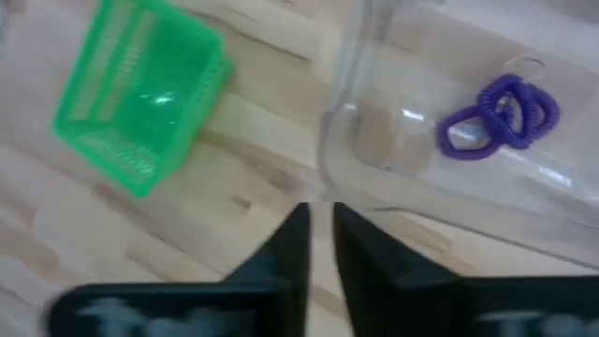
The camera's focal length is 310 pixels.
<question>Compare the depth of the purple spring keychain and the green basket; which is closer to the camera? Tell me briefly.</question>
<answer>Closer: the purple spring keychain</answer>
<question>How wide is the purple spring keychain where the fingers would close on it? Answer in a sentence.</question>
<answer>I'd say 0.046 meters.</answer>
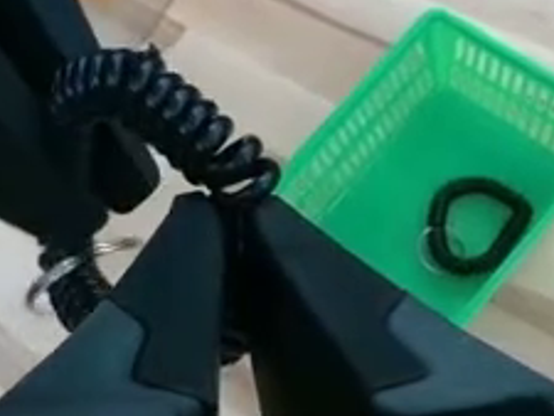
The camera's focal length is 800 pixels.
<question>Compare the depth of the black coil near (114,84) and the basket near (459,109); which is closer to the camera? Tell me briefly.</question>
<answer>Closer: the black coil</answer>
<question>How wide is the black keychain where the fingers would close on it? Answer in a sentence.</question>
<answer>I'd say 0.045 meters.</answer>
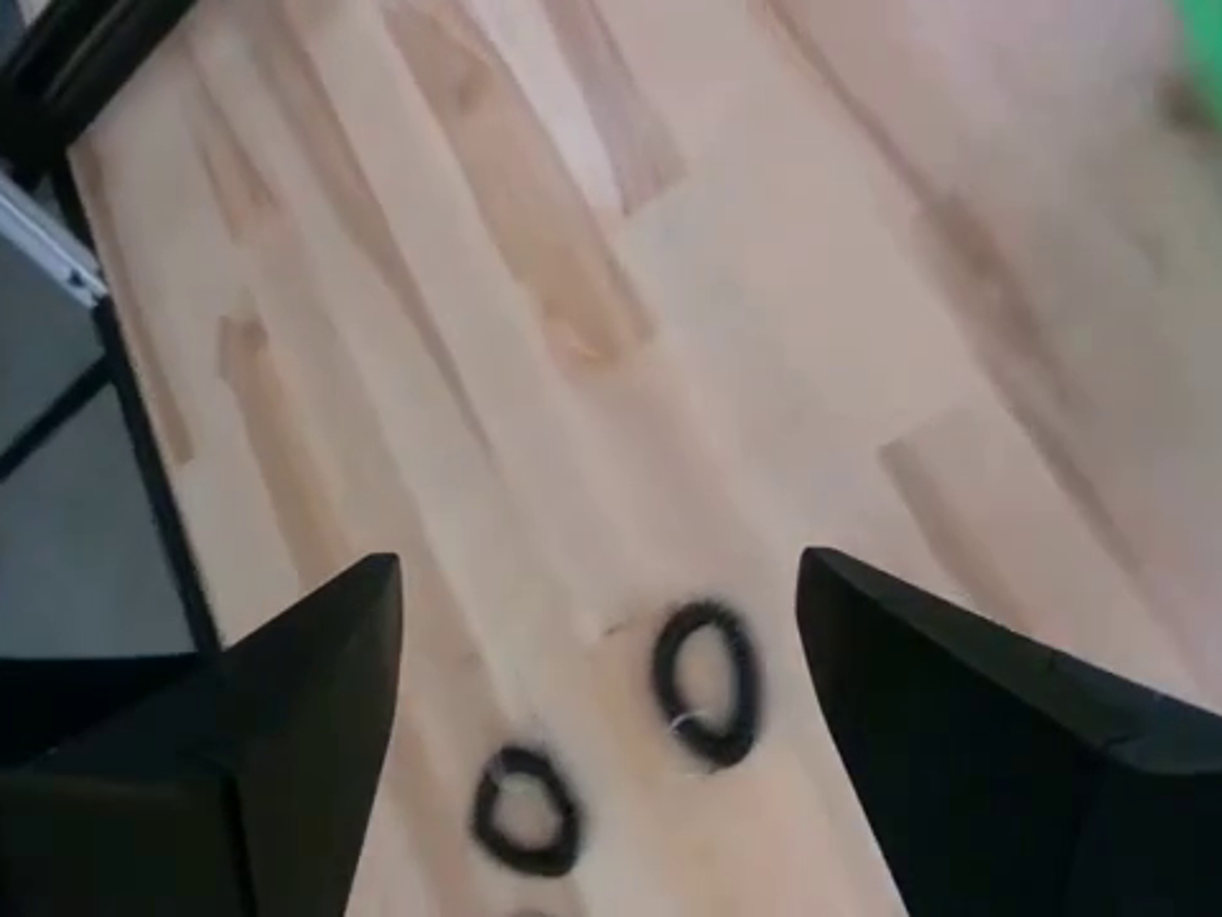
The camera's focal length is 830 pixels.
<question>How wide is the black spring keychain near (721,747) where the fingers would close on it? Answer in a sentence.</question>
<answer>I'd say 0.039 meters.</answer>
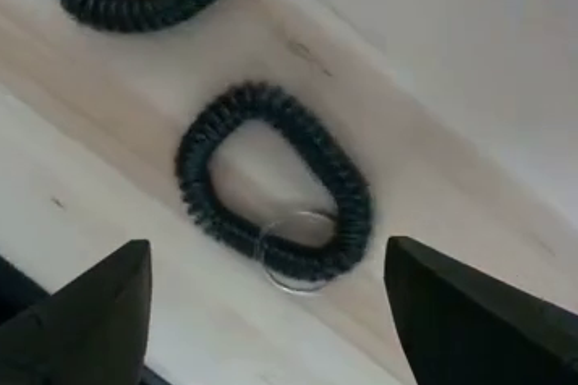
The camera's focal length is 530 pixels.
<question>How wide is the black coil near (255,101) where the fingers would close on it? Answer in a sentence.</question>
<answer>I'd say 0.056 meters.</answer>
